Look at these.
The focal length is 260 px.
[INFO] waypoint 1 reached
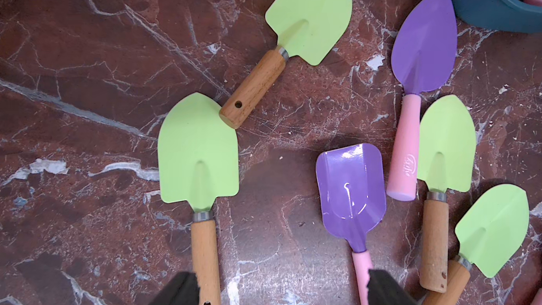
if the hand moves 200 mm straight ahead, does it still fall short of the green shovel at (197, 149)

no

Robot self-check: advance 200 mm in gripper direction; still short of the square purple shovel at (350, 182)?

no

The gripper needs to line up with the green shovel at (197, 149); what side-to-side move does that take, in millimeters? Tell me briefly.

Maybe 81 mm to the left.

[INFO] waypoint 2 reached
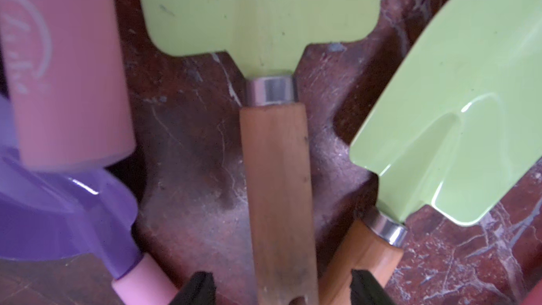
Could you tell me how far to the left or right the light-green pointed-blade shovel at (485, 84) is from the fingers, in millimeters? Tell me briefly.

From here, 76 mm to the right.

